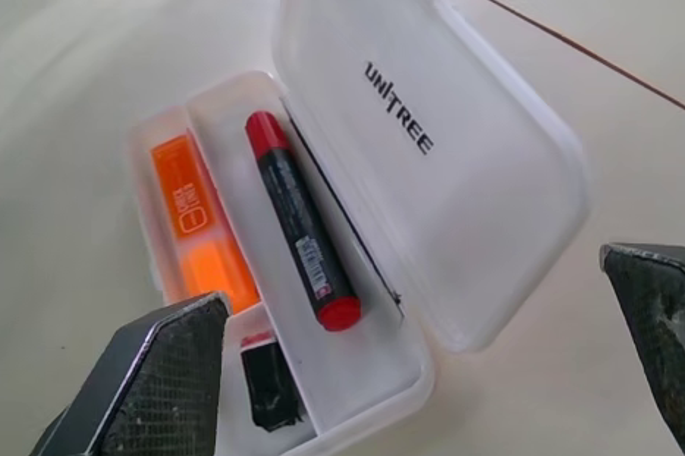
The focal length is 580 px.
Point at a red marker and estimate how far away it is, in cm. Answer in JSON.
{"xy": [330, 292], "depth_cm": 22.5}
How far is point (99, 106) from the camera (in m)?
0.317
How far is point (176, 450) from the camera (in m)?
0.077
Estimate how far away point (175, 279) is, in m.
0.252
